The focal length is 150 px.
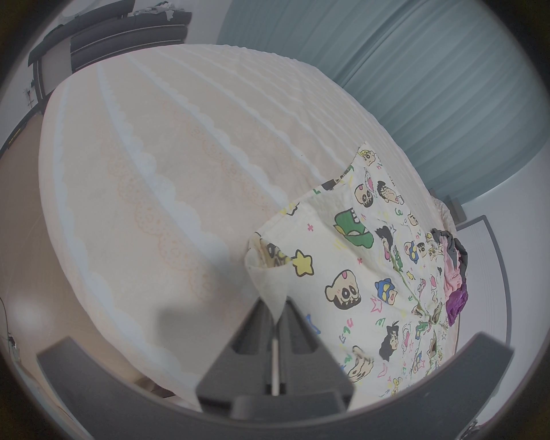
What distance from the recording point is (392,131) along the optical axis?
97.1 centimetres

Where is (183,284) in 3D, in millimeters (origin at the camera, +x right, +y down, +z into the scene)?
(-54, 39, 77)

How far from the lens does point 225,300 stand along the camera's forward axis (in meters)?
0.084

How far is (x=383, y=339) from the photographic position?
0.113 m

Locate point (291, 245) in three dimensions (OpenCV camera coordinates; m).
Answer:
(0.013, 0.019, 0.115)

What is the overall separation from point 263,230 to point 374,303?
0.451 feet

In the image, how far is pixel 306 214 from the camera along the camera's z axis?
0.136 m

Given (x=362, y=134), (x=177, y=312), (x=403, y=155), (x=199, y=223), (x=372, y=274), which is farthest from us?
(x=403, y=155)

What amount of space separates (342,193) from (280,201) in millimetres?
93

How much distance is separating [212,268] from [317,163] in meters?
0.179

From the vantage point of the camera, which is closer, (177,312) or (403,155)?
(177,312)

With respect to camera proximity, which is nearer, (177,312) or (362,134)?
(177,312)

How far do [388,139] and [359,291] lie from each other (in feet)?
3.214

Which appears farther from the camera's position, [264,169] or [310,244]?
[264,169]

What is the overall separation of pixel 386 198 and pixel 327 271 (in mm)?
241

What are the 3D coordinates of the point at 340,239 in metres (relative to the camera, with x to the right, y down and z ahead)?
(0.065, 0.018, 0.138)

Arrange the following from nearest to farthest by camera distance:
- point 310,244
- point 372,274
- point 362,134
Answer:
point 310,244, point 372,274, point 362,134

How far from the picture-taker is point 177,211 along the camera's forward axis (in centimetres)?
9.1

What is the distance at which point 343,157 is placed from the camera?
0.239 m

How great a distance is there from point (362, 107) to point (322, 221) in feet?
3.685

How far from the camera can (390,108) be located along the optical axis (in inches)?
33.61

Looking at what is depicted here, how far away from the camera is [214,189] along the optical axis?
0.363ft

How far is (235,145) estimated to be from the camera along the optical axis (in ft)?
0.458
